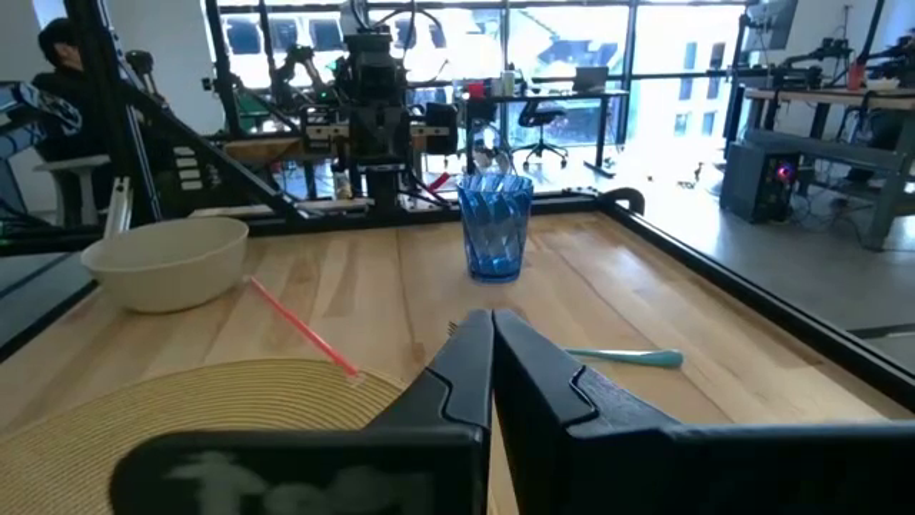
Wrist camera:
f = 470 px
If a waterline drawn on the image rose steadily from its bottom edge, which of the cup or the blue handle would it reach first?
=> The blue handle.
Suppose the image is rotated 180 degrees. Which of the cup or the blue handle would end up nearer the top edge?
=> The blue handle.
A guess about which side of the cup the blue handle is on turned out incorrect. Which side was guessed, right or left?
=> Left.
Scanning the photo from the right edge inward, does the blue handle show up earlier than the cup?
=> Yes.
